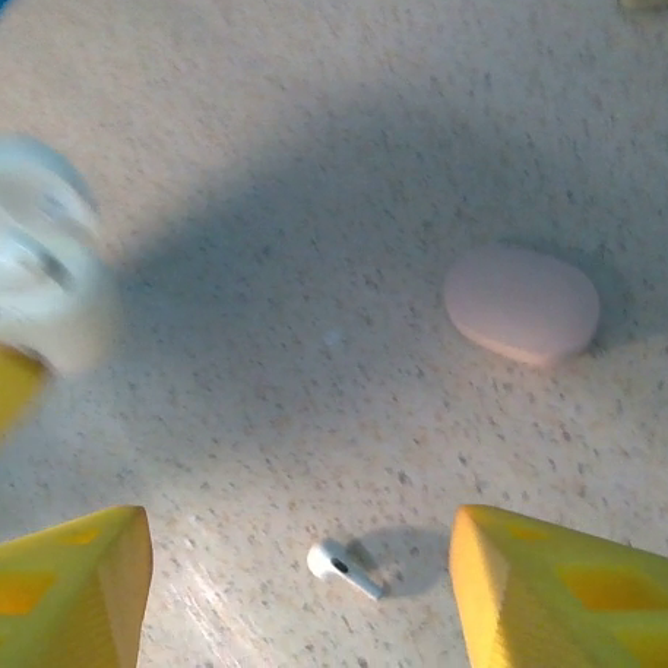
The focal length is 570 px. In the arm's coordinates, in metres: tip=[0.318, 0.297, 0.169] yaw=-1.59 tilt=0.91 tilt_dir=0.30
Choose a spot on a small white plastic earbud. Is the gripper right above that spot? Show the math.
Small white plastic earbud: at (326, 559)
Going straight down, the gripper lands at: (447, 546)
Offset right in the image ≈ -0.047 m
Offset up in the image ≈ -0.005 m
Image right, in the arm's axes = (cos(yaw), sin(yaw)) = (cos(-1.59), sin(-1.59)) = (-0.019, -1.000)
Image up, in the arm's axes = (-sin(yaw), cos(yaw)) = (1.000, -0.019)
Move = offset right × image right + offset up × image up = -0.047 × (-0.019, -1.000) + (-0.005) × (1.000, -0.019) = (-0.004, 0.047) m
Target = tip + move = (0.318, 0.297) + (-0.004, 0.047) = (0.314, 0.344) m
Distance to move = √((-0.004)² + 0.047²) = 0.047 m
Lined up (within 0.02 m)? 0.047 ≥ 0.02, so no
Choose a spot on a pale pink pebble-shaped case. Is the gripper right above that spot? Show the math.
Pale pink pebble-shaped case: at (521, 303)
Going straight down, the gripper lands at: (447, 546)
Offset right in the image ≈ 0.041 m
Offset up in the image ≈ 0.086 m
Image right, in the arm's axes = (cos(yaw), sin(yaw)) = (cos(-1.59), sin(-1.59)) = (-0.019, -1.000)
Image up, in the arm's axes = (-sin(yaw), cos(yaw)) = (1.000, -0.019)
Move = offset right × image right + offset up × image up = 0.041 × (-0.019, -1.000) + 0.086 × (1.000, -0.019) = (0.085, -0.043) m
Target = tip + move = (0.318, 0.297) + (0.085, -0.043) = (0.403, 0.254) m
Distance to move = √(0.085² + (-0.043)²) = 0.095 m
Lined up (within 0.02 m)? 0.095 ≥ 0.02, so no
